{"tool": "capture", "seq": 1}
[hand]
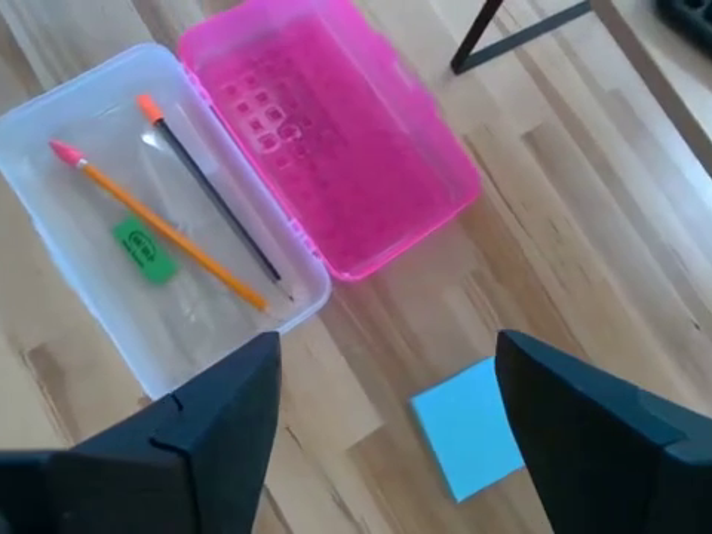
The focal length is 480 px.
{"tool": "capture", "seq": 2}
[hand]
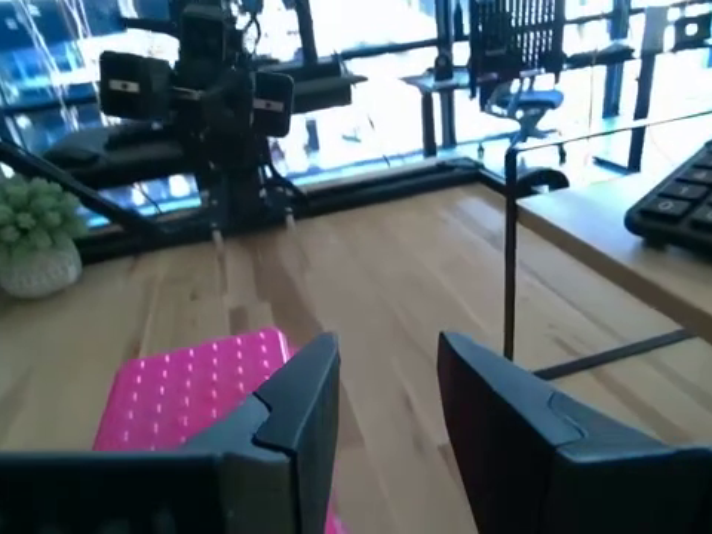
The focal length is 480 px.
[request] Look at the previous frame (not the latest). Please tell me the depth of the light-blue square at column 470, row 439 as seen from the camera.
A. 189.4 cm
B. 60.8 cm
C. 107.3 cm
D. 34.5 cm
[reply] D
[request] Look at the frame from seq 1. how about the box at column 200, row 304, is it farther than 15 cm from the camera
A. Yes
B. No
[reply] A
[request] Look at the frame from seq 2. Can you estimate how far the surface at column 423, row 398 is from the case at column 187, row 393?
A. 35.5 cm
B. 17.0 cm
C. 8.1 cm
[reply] B
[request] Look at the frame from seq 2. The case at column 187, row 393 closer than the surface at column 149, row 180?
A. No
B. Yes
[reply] B
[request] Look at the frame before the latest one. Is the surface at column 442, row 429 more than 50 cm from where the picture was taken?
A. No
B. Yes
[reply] A
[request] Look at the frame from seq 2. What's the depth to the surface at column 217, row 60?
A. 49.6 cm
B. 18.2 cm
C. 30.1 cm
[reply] A
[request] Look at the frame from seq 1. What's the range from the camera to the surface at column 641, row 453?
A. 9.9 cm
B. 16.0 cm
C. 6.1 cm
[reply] C
